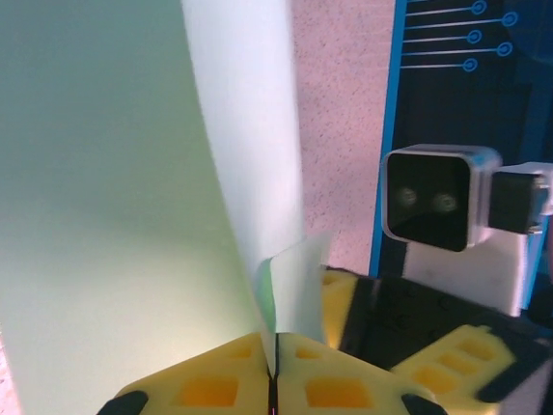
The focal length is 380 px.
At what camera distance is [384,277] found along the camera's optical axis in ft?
0.598

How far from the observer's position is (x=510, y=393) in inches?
3.96

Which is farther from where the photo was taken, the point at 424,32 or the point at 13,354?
the point at 424,32

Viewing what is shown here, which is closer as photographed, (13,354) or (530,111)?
(13,354)

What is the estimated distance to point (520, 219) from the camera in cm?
14.5

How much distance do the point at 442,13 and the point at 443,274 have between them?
0.514 m

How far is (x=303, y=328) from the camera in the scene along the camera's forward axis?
151 mm

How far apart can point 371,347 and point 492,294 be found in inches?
2.35

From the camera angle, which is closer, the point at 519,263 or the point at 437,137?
the point at 519,263

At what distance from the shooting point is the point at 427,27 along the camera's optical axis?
0.562 m

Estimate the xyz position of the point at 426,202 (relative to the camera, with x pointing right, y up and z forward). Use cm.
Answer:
(6.4, 0.2, 16.3)

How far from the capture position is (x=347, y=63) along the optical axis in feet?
1.325

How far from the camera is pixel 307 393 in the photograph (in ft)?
0.214

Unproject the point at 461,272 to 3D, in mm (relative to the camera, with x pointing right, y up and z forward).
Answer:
(82, -29, 166)

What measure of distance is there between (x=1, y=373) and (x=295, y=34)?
0.970 feet

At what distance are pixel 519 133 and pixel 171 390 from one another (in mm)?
595

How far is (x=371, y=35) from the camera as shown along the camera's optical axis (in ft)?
1.461
